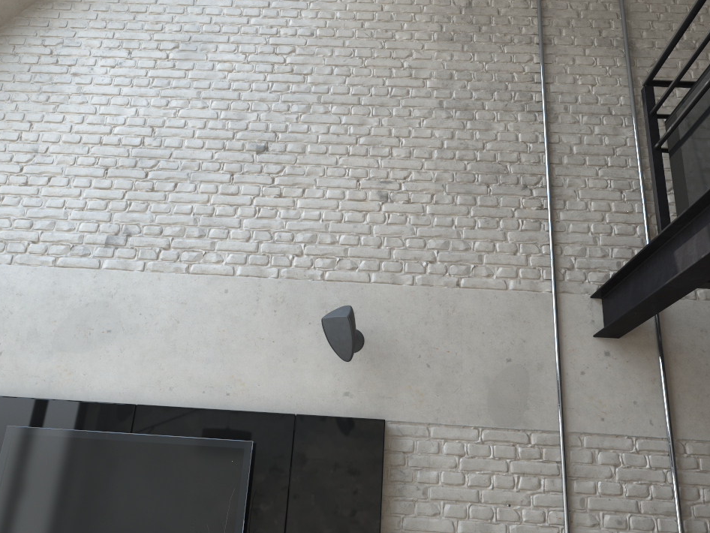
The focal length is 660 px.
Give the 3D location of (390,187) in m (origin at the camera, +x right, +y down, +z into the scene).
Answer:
(0.22, -0.50, 4.15)

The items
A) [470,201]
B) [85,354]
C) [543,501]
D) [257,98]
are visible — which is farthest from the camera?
[257,98]

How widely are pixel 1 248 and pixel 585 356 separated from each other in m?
3.54

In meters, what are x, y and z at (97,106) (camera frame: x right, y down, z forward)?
(-1.73, -1.07, 4.40)

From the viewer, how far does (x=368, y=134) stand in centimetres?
428

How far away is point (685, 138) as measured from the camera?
2915 mm

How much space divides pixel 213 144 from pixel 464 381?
2.16m

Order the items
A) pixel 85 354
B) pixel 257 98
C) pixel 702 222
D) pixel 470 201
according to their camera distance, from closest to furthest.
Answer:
pixel 702 222
pixel 85 354
pixel 470 201
pixel 257 98

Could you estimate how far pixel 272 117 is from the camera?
14.2 feet

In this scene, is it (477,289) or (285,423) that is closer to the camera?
(285,423)

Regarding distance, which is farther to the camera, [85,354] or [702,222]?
[85,354]

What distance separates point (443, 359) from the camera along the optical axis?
379cm

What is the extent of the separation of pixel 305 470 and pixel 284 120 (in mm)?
2184

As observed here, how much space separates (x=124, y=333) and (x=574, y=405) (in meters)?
2.58

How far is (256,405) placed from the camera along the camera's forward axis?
373cm

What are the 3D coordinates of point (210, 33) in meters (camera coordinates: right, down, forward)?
(-1.01, -1.63, 4.57)

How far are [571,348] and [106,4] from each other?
3.92 meters

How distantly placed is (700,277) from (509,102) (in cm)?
199

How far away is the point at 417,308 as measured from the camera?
3893 mm

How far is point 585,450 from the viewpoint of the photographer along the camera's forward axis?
3.63m

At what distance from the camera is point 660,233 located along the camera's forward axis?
2.93 metres

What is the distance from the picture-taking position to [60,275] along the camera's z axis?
400 centimetres
